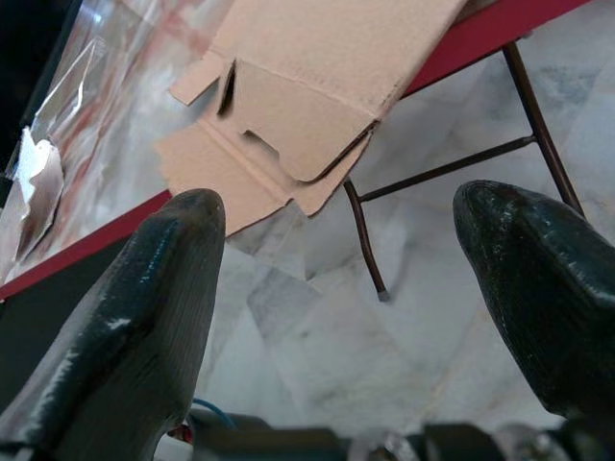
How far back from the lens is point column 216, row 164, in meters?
~0.184 meters
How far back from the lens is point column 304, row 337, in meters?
~1.052 meters
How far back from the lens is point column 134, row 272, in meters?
~0.061 meters
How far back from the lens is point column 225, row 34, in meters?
~0.230 meters
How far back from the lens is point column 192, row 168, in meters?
~0.186 meters
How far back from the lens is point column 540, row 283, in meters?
~0.065 meters
